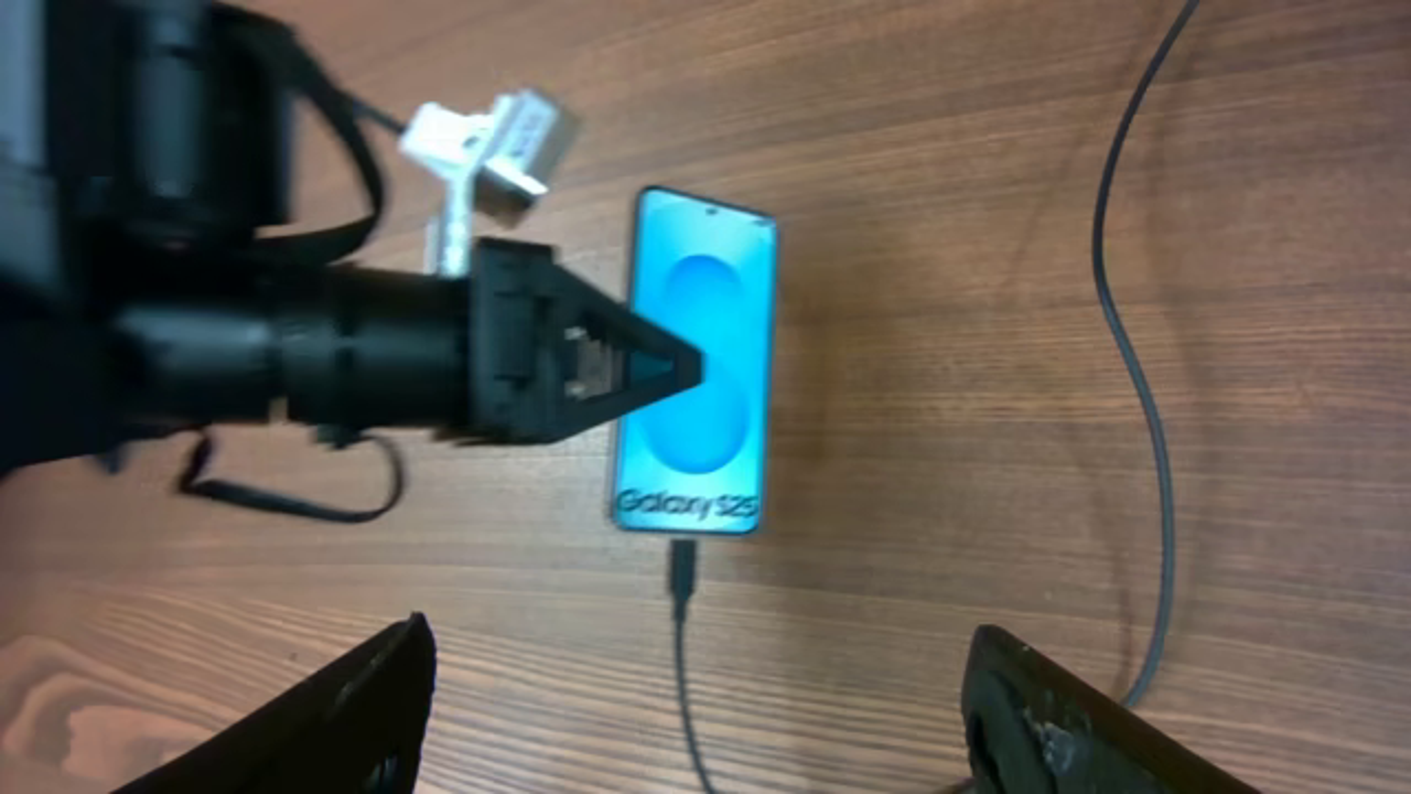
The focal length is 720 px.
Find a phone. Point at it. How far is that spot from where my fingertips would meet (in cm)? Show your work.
Where the fingertips would meet: pixel (697, 658), depth: about 9.5 cm
Phone: pixel (688, 481), depth: about 30.0 cm
Ahead = object depth - fingertip depth = 30.0 - 9.5 = 20.5 cm
Right of the fingertips: about -0.4 cm
Down from the fingertips: about 0.1 cm
Total distance = sqrt(ahead^2 + right^2 + down^2) = sqrt(20.5^2 + (-0.4)^2 + 0.1^2) = 20.5 cm
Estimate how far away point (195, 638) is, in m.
0.533
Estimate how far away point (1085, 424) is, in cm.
31.0
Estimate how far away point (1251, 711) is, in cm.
27.2
